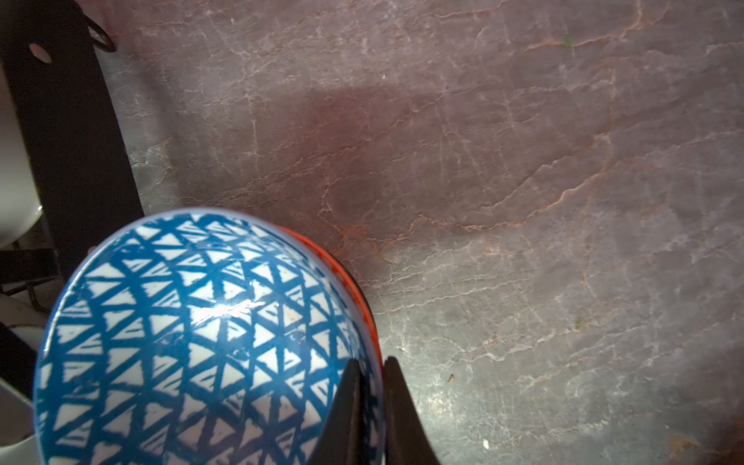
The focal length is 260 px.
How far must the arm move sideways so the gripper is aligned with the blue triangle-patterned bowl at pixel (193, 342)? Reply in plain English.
Measured left/right from the fingertips, the blue triangle-patterned bowl at pixel (193, 342) sits 7.7cm to the left.
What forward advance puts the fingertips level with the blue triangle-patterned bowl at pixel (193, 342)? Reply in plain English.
The blue triangle-patterned bowl at pixel (193, 342) lies ahead of the gripper tips, along the gripper axis, by 2.2cm.
